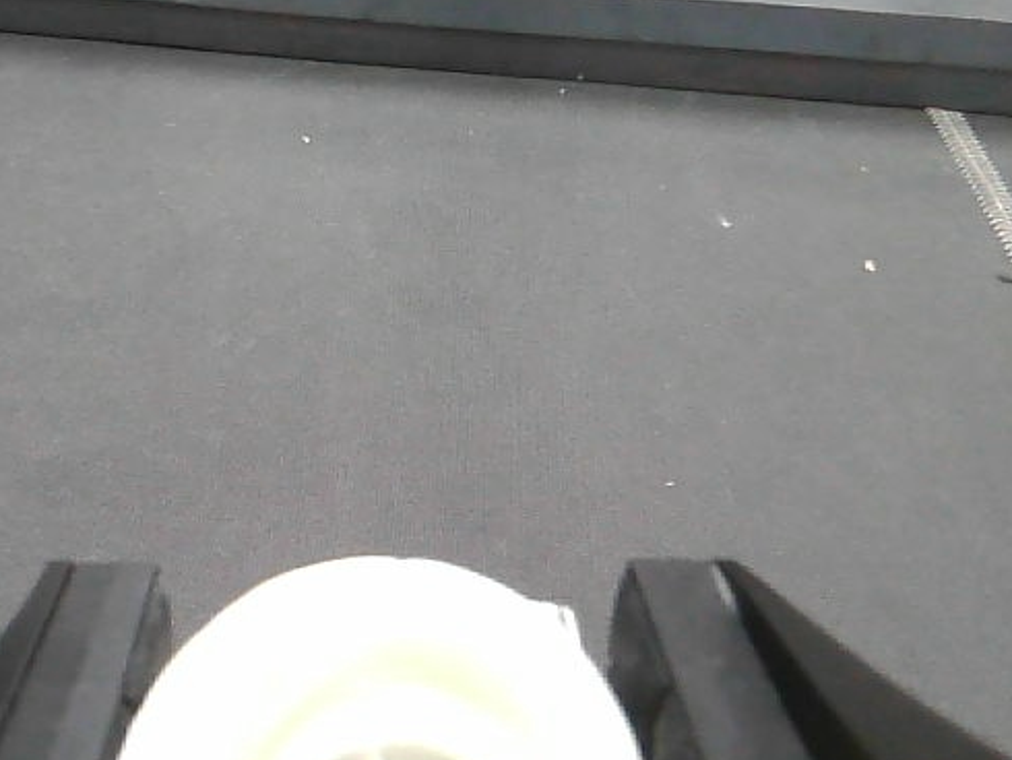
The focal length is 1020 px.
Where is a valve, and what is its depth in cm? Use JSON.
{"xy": [381, 721], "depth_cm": 10.1}
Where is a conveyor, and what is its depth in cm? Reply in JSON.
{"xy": [350, 265], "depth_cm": 67.4}
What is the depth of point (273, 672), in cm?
9.9
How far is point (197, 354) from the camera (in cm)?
60.9
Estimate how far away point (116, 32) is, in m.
0.86
